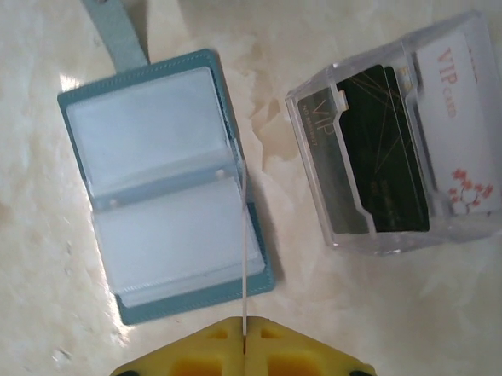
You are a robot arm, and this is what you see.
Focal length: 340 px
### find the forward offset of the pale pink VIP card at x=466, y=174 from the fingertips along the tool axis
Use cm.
Around 9.0 cm forward.

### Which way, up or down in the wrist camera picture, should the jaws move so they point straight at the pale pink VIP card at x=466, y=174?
Looks like up.

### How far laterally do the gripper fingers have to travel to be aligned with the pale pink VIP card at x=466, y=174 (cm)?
11.3 cm right, approximately.

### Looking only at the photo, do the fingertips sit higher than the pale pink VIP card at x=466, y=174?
No.

